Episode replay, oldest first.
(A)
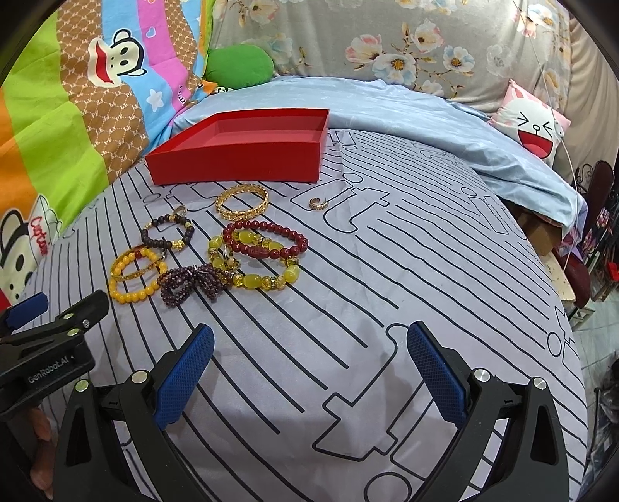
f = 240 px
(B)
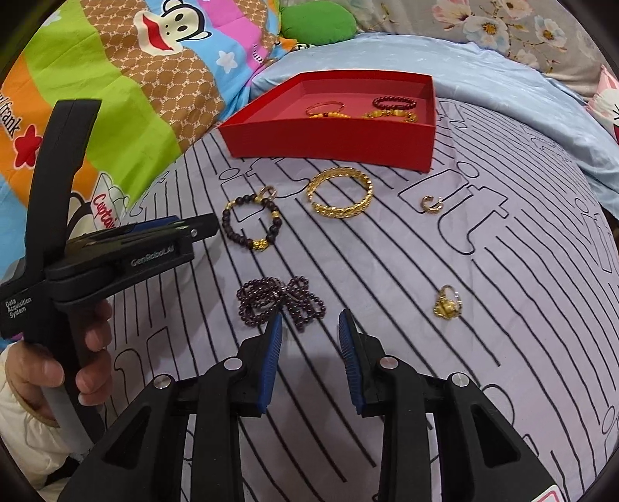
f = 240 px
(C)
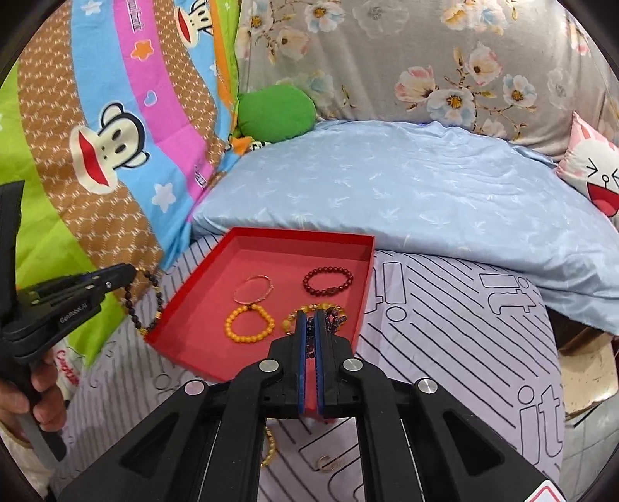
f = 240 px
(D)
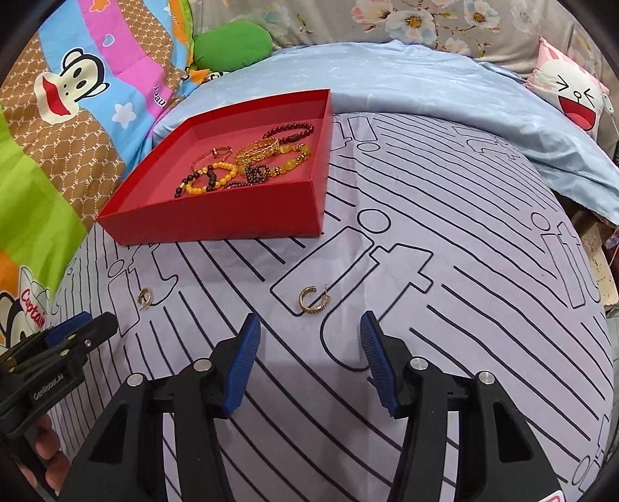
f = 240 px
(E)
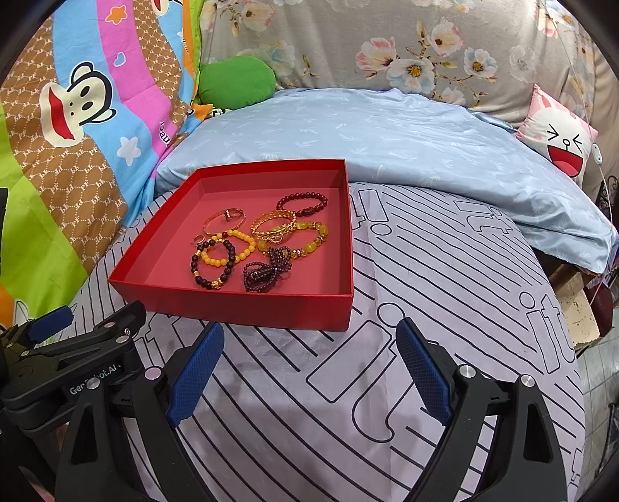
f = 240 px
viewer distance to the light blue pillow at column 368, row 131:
46.5 centimetres
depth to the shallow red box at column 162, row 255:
27.6 centimetres
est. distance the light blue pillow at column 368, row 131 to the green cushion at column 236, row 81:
67.0 centimetres
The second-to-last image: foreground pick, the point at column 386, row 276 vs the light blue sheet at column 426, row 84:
the point at column 386, row 276
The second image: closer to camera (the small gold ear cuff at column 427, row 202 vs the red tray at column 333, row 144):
the small gold ear cuff
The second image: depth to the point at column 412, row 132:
17.0 centimetres
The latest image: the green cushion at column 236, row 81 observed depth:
73.8 centimetres
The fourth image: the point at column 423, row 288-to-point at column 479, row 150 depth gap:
8.7 centimetres
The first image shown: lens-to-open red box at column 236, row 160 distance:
25.6 centimetres
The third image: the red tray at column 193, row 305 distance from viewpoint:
32.5 centimetres
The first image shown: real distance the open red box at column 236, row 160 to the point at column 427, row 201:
23.1 centimetres
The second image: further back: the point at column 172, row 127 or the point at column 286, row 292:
the point at column 172, row 127
